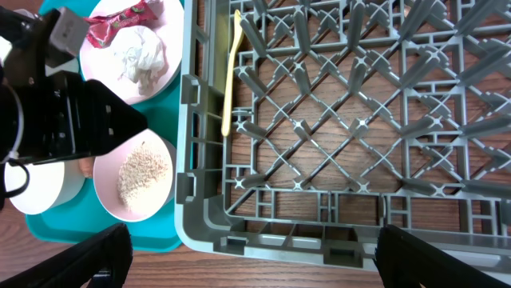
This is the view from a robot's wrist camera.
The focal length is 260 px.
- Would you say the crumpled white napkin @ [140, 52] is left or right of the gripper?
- Left
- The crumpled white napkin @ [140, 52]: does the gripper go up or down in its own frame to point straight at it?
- Up
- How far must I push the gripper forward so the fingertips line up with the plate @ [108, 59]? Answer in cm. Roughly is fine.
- Approximately 34 centimeters
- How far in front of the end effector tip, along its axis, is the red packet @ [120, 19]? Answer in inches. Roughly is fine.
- Approximately 12 inches
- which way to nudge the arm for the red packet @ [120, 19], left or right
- Left
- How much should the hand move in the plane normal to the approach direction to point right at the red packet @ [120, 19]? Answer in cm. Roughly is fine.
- 18 centimeters to the left, 8 centimeters up
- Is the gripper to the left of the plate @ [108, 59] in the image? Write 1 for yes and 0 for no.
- 0
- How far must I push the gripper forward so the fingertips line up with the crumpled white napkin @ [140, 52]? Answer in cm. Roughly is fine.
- Approximately 30 centimeters
